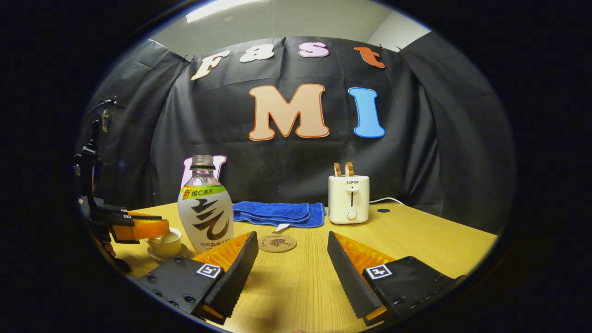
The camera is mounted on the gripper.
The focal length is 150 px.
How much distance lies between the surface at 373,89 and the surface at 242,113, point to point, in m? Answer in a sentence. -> The real-world distance between the surface at 373,89 and the surface at 242,113 is approximately 0.700 meters.
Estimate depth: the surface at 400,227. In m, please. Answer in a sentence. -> The range from the camera to the surface at 400,227 is 0.321 meters.
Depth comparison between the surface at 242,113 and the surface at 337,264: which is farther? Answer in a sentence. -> Of the two, the surface at 242,113 and the surface at 337,264, the farther is the surface at 242,113.
